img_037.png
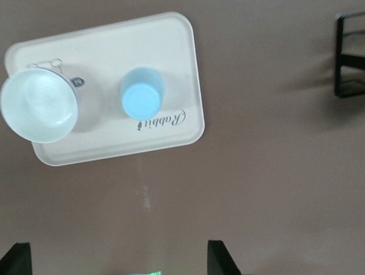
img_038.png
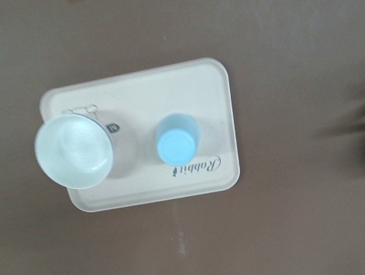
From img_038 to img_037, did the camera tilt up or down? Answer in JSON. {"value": "down"}
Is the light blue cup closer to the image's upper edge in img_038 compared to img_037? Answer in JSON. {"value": "no"}
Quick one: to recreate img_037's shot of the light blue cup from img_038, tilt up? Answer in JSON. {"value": "no"}
